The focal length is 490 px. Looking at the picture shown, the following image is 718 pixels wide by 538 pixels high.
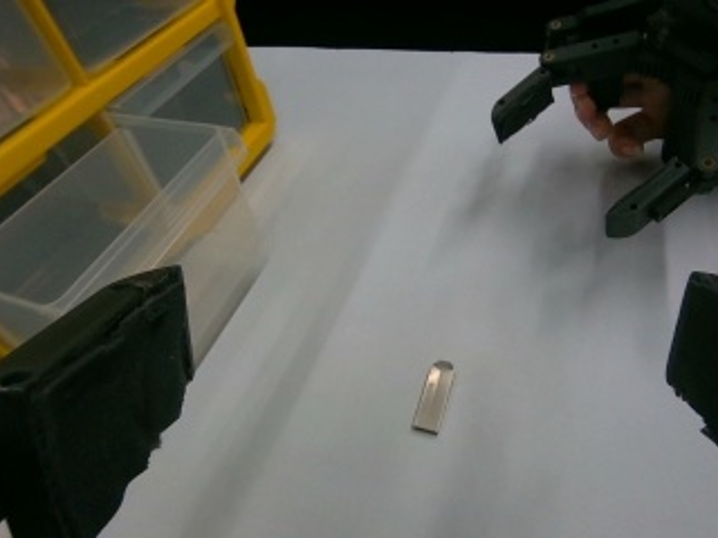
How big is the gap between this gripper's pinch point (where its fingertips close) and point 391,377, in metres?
0.146

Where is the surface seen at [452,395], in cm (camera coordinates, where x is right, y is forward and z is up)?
(4.6, 23.9, -6.3)

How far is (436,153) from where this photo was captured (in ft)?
1.223

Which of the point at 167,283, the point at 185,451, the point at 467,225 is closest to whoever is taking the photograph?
the point at 167,283

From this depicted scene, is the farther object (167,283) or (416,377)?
(416,377)

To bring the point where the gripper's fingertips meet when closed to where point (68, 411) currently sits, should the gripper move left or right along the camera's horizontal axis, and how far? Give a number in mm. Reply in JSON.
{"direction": "left", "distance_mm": 51}

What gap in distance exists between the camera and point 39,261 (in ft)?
0.790

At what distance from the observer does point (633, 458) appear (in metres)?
0.205

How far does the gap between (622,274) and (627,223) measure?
6.8cm

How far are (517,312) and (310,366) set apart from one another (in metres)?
0.116

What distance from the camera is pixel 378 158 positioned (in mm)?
380

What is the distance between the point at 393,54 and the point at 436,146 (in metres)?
0.174

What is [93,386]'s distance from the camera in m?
0.065

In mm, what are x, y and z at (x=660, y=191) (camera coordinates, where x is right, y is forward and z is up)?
(134, 208, 34)

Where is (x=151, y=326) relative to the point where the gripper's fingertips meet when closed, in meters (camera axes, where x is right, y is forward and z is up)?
(-0.048, -0.035, -0.001)

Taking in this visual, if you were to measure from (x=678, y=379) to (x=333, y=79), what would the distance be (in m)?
0.452

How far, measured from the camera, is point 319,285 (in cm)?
30.1

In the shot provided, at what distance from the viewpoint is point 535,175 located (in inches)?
13.24

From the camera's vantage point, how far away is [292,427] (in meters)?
0.242

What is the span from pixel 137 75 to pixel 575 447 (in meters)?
0.302

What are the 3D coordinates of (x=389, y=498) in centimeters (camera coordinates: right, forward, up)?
(1.3, 21.2, -10.1)

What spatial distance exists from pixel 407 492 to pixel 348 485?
0.087 feet

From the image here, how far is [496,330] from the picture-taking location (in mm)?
259

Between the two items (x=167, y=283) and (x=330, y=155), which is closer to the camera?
(x=167, y=283)

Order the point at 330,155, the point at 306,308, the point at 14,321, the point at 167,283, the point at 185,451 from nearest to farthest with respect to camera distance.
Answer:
the point at 167,283
the point at 14,321
the point at 185,451
the point at 306,308
the point at 330,155

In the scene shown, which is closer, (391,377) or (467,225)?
(391,377)

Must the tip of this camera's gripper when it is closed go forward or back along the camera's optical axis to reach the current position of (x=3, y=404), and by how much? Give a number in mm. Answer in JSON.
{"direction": "back", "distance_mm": 57}
